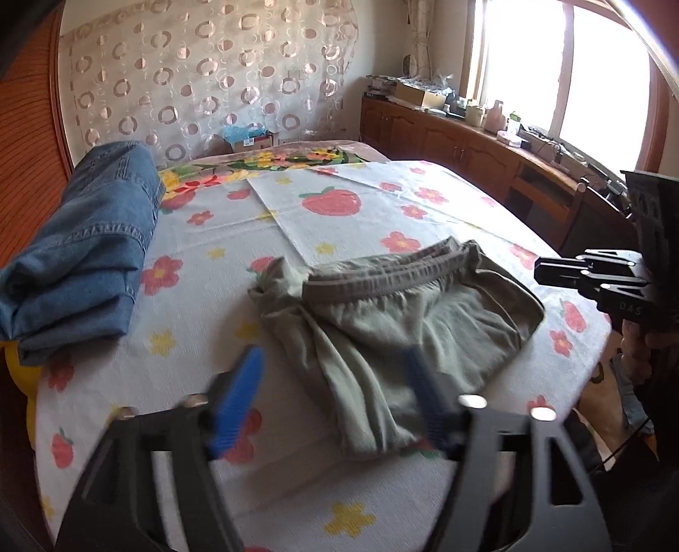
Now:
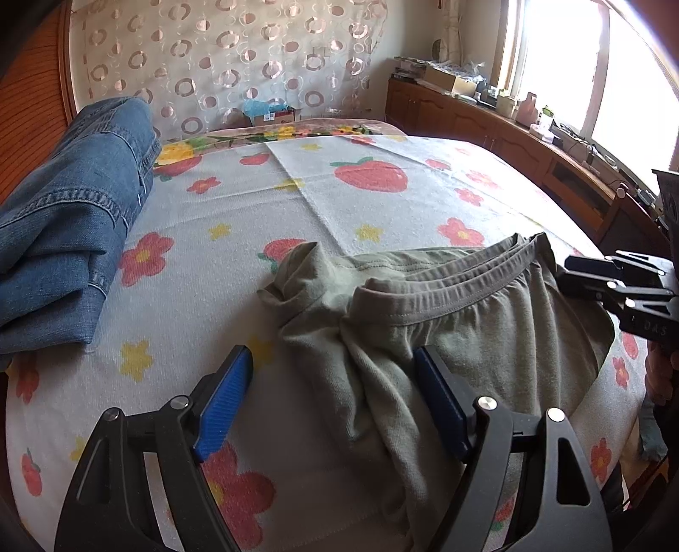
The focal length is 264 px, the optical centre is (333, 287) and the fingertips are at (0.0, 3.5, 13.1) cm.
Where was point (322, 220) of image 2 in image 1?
[291, 241]
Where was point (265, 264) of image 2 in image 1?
[252, 275]
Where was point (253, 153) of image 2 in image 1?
[237, 189]
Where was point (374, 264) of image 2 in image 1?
[327, 270]
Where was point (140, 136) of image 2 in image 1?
[151, 181]
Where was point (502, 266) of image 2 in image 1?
[429, 266]
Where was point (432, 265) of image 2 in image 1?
[370, 266]
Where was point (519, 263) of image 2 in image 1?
[444, 263]
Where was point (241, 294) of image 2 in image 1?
[236, 294]
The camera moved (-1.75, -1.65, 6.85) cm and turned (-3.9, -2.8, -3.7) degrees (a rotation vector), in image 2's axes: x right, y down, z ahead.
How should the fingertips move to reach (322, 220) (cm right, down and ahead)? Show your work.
Same point in image 1: (291, 241)
Lens distortion: small
Without the rotation = (291, 241) rotated by (3.9, 2.8, 3.7) degrees = (307, 220)
Disparity in x = 307 - 322 = -15 px
Pixels from centre = 307 - 333 = -26 px
Depth = (focal length * move right - pixels from centre * move ahead) / disparity = (264 * (-1.75) - (-26) * 6.85) / (-15) = (-462 - (-178.1)) / (-15) = -283.9 / (-15) = 18.9 cm
Right of the camera = (x - centre x) * depth / focal length = (322 - 333) * 18.9 / 264 = -0.8 cm
Down from the camera = (y - centre y) * depth / focal length = (220 - 287) * 18.9 / 264 = -4.8 cm
Offset = (right, down, depth) - fingertips = (-0.8, -4.8, 18.9) - (0.0, 3.5, 13.1) = (-0.8, -8.3, 5.8) cm
Between the fingers? no
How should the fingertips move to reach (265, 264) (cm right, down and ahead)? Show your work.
Same point in image 1: (252, 275)
Lens distortion: too large to triangulate
Estimated depth ~ 15.9 cm
Right of the camera = (x - centre x) * depth / focal length = (265 - 333) * 15.9 / 264 = -4.1 cm
Down from the camera = (y - centre y) * depth / focal length = (264 - 287) * 15.9 / 264 = -1.4 cm
Offset = (right, down, depth) - fingertips = (-4.1, -1.4, 15.9) - (0.0, 3.5, 13.1) = (-4.1, -4.9, 2.8) cm
Between the fingers? no
